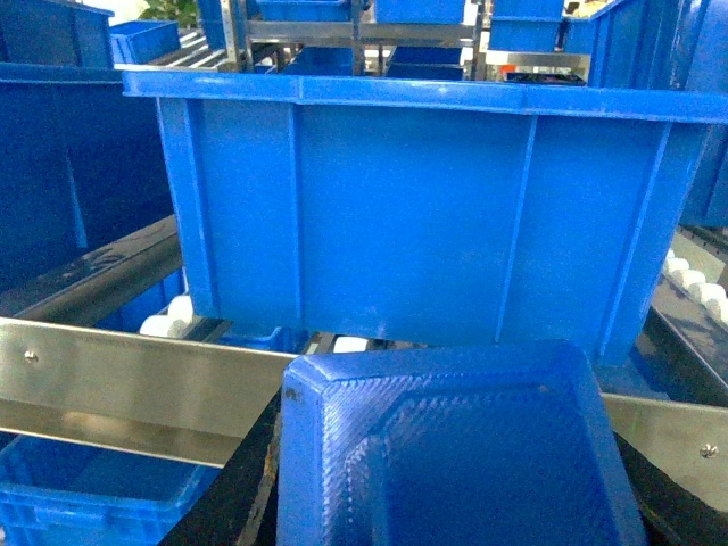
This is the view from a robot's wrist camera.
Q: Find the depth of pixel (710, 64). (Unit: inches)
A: 22.3 inches
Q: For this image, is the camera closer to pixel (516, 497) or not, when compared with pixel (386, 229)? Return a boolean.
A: true
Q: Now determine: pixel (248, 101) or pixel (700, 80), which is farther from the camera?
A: pixel (700, 80)
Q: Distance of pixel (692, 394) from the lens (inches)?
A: 12.0 inches
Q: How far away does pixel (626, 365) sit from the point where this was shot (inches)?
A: 12.8 inches
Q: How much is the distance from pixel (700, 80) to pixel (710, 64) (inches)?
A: 0.7 inches
